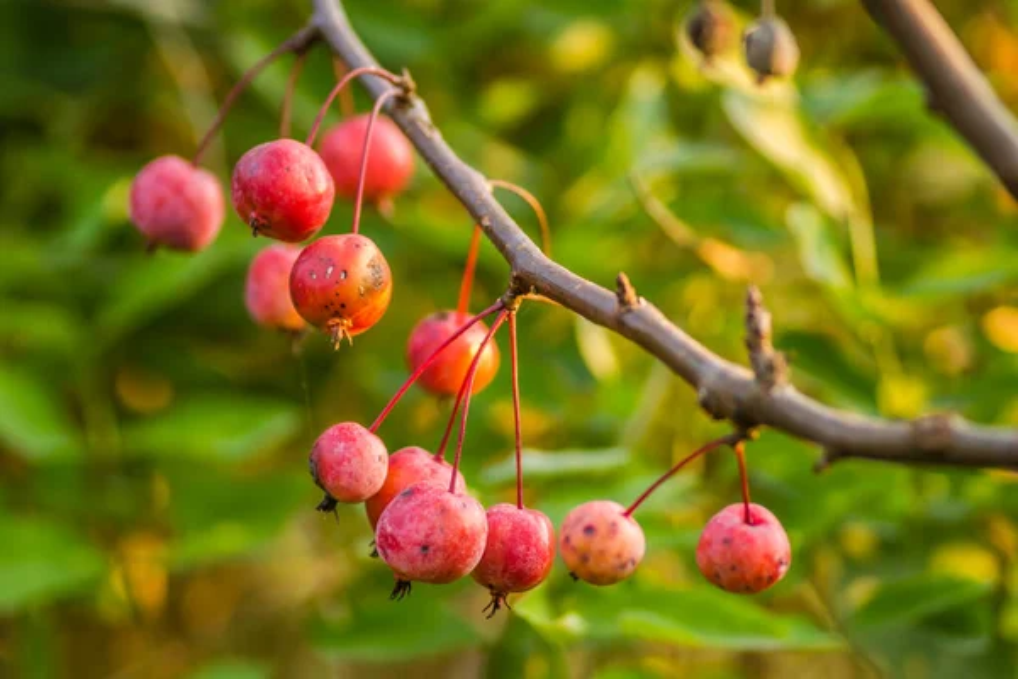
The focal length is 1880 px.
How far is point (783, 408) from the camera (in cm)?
21.4
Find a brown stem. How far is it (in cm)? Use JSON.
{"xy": [246, 78], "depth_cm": 32.1}
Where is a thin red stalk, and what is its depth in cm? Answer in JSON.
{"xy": [516, 408], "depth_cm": 27.0}
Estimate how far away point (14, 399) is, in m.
0.430
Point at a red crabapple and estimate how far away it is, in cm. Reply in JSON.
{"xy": [430, 535], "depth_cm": 25.9}
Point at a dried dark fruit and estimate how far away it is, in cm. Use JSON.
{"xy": [771, 48], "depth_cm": 31.3}
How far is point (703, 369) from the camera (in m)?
0.223
